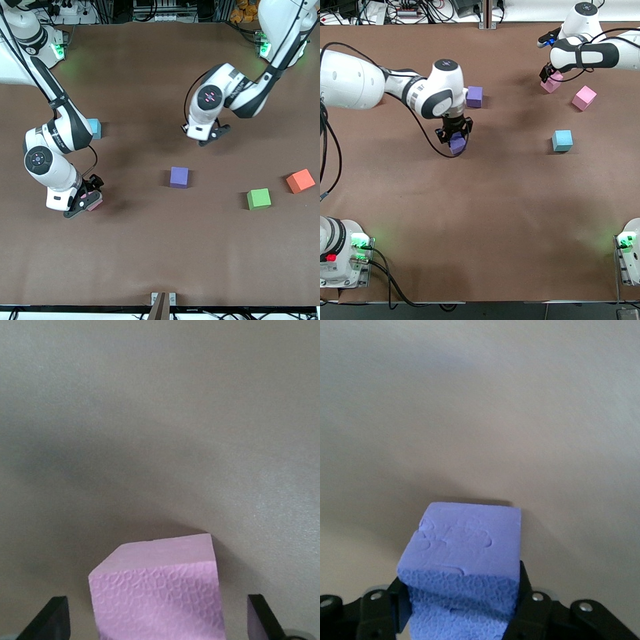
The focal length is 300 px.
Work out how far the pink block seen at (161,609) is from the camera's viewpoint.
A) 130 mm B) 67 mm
A
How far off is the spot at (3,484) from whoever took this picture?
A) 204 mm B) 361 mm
A
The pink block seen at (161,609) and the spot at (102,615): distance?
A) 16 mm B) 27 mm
B
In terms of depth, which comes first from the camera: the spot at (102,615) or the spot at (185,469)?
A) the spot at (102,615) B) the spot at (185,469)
A
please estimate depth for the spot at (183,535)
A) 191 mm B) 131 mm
A
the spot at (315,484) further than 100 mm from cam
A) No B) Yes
B
